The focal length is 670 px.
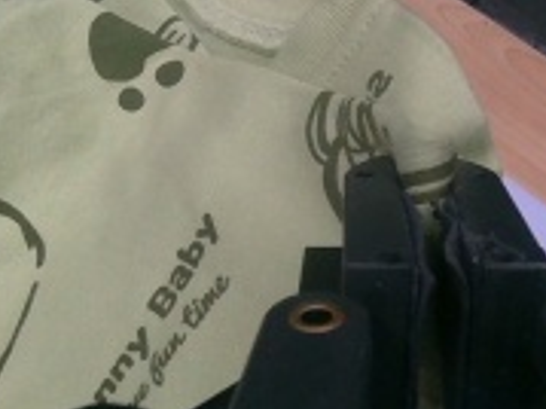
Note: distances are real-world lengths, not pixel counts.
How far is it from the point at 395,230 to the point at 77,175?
3.39 inches

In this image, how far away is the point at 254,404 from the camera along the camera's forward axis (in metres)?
0.057

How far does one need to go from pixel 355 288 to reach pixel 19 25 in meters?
0.115

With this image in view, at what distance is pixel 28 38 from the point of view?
15.8 cm

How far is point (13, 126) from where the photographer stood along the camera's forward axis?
0.497 ft

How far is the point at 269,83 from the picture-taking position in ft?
0.419

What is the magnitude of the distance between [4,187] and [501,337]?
11.2 centimetres

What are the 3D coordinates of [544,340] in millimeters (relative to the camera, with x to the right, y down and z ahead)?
(28, 14, 67)

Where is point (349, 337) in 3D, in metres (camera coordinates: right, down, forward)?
(0.008, 0.013, 0.066)

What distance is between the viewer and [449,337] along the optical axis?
82mm

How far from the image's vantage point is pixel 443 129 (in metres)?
0.096

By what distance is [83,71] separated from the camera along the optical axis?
0.159 meters

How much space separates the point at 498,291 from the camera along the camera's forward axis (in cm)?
7.6

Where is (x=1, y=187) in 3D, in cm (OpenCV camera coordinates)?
(-5.7, -0.4, 14.9)

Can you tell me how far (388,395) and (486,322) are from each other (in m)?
0.014

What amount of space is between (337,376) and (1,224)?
0.347 ft

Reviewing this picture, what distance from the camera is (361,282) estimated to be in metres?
0.076
